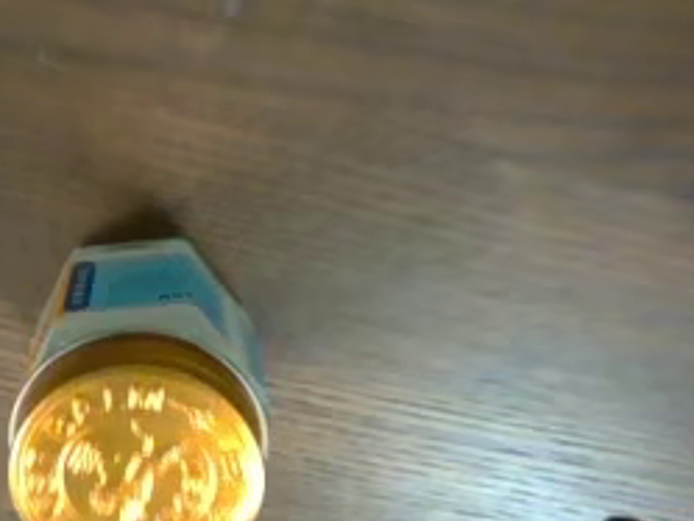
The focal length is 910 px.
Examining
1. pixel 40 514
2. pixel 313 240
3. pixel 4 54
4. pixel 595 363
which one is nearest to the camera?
pixel 40 514

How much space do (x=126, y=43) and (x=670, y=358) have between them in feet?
0.42

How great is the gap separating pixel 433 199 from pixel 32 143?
3.05 inches

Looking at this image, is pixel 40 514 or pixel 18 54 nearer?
pixel 40 514

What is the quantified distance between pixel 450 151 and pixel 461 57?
0.058ft

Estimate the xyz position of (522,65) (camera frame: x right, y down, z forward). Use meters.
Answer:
(0.031, -0.036, 0.174)

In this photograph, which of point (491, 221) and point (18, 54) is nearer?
point (18, 54)

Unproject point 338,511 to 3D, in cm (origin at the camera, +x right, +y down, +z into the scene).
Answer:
(-0.3, 5.6, 20.7)

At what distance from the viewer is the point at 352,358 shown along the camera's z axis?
0.19 m

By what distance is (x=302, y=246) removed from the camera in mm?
180

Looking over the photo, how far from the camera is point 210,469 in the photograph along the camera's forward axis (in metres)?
0.14

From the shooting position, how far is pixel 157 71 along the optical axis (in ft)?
0.53

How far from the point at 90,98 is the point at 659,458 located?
0.14 metres

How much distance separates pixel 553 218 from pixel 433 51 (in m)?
0.04

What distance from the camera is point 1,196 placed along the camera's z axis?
0.540 feet

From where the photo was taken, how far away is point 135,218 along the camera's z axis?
171 millimetres

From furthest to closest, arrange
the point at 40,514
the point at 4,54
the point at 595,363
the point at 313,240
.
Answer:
the point at 595,363
the point at 313,240
the point at 4,54
the point at 40,514

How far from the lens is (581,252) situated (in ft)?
0.63

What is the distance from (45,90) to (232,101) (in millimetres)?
34

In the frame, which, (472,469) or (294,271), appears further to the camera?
(472,469)

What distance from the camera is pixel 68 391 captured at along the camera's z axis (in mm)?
128

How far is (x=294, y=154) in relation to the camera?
0.17m

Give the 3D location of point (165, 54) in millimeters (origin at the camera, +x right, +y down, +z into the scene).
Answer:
(-33, -37, 161)
